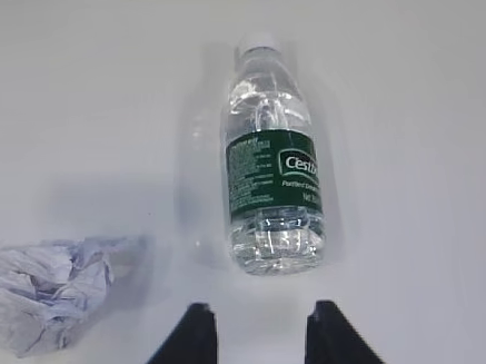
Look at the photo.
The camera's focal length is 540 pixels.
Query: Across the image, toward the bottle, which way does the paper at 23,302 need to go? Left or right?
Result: right
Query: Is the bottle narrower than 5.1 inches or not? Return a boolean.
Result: true
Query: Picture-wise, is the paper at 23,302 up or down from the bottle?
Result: down
